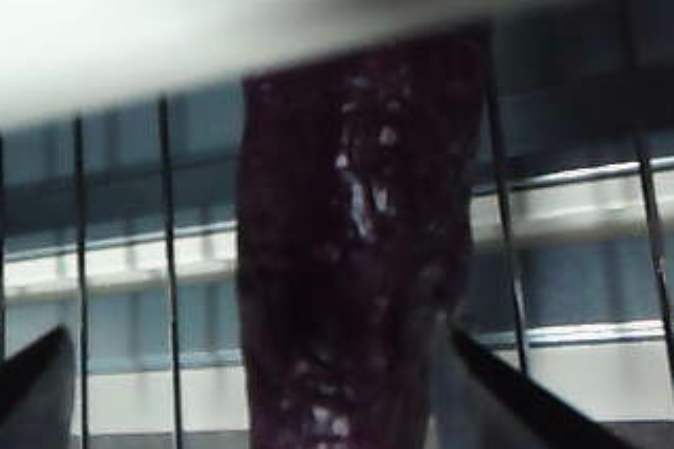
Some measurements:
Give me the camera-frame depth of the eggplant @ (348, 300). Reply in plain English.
I'd estimate 14 centimeters.
